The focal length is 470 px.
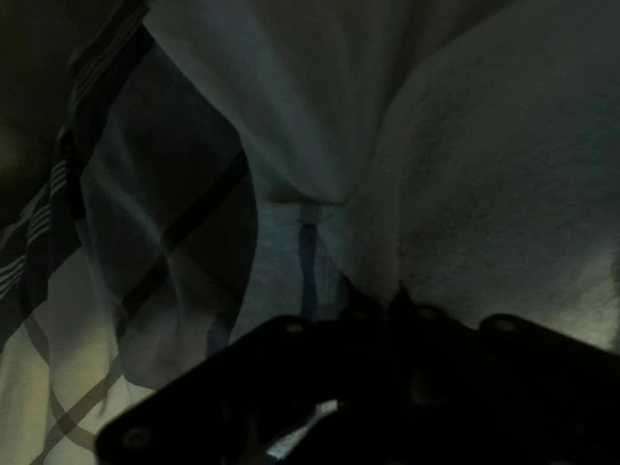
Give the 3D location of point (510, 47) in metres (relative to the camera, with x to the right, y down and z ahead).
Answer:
(0.067, -0.062, 0.164)

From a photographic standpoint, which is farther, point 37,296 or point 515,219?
point 37,296

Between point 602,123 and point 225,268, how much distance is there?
0.159 m

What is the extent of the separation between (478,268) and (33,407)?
10.71 inches

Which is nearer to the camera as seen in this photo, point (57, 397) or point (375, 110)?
point (375, 110)

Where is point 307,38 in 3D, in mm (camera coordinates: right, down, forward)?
(-1, -70, 171)

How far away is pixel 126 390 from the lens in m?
0.259

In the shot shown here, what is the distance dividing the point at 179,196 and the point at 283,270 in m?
0.081

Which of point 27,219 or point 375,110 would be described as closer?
point 375,110

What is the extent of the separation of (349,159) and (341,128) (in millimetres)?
11

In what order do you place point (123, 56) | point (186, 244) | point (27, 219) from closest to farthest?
point (186, 244) < point (123, 56) < point (27, 219)

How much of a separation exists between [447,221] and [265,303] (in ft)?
0.242

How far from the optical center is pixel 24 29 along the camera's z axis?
32.57 inches

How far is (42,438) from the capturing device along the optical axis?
0.278 metres

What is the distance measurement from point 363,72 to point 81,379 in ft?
0.767

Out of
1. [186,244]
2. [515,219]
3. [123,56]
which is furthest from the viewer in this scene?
[123,56]

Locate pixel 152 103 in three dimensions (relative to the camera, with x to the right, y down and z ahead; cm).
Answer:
(-8.0, -6.5, 23.5)

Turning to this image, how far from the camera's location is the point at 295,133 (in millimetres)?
172

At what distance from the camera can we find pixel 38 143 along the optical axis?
90.1 cm

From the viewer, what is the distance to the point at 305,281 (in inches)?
6.82

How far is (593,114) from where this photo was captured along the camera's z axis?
164 millimetres

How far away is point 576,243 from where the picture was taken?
6.51 inches

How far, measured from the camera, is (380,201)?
0.539 ft
